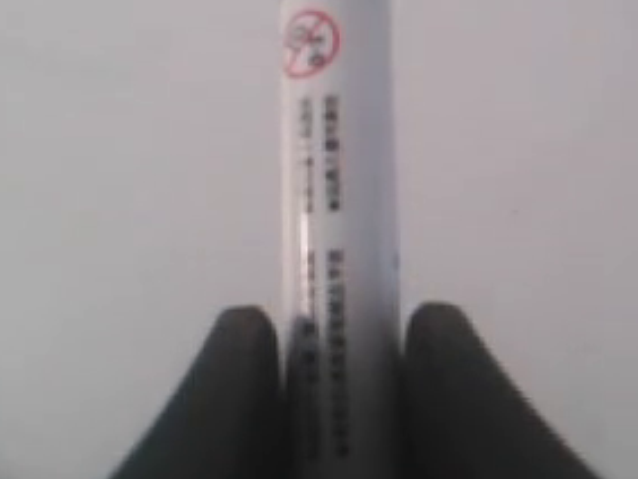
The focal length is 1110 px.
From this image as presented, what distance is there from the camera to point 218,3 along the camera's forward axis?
1.158ft

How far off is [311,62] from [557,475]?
53mm

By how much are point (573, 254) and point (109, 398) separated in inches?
5.38

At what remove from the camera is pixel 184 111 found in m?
0.344

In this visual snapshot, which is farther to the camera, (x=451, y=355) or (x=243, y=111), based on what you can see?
(x=243, y=111)

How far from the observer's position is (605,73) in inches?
12.92

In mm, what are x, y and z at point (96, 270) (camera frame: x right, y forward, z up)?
(-66, 332, -9)

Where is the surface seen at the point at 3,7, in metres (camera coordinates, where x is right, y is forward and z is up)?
(-0.104, 0.360, 0.076)

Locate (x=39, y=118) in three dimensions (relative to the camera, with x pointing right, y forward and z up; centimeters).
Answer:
(-8.8, 34.8, 3.8)

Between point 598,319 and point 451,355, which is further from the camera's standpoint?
point 598,319

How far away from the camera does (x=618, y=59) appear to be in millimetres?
329

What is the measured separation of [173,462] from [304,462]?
0.021 meters

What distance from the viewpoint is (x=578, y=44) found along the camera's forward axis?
1.091ft

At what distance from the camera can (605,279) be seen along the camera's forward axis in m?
0.311

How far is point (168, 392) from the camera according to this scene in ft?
1.051

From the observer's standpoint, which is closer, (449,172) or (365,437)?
(365,437)

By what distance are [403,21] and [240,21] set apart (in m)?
0.052

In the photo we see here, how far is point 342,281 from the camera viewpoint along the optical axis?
0.364 feet

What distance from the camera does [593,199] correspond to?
31.8 centimetres

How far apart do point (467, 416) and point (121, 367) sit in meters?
0.241
